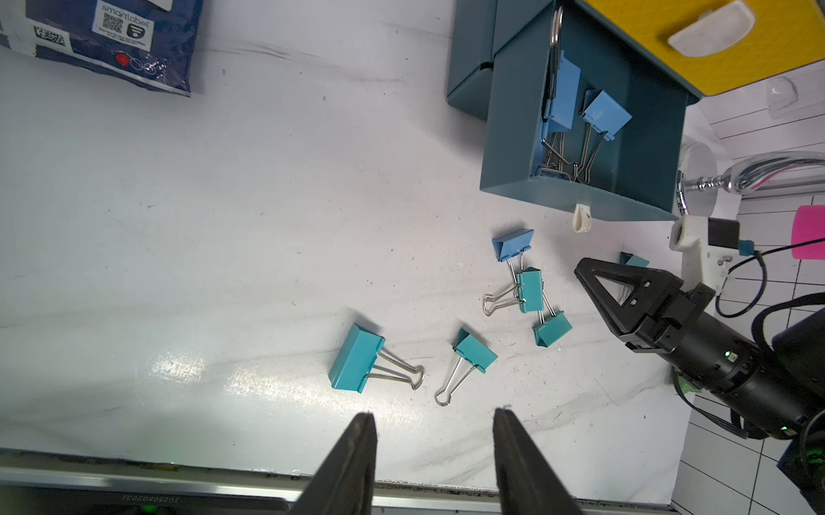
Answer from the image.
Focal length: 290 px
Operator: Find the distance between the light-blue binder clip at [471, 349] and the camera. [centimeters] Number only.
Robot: 32.6
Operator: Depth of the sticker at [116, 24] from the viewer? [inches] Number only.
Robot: 7.0
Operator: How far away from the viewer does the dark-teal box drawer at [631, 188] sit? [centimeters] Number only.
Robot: 30.6
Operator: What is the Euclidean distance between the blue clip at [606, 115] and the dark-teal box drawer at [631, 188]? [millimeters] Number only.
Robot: 77
